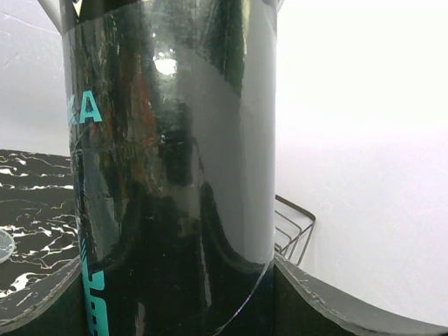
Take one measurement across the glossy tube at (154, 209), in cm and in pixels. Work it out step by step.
Physical span ≈ 6.1 cm
Endpoints: (77, 209), (273, 209)
Span in pixels = 273 − 77 = 196 px
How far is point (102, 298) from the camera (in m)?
0.102
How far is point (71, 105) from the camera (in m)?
0.098
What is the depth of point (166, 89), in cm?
8.6
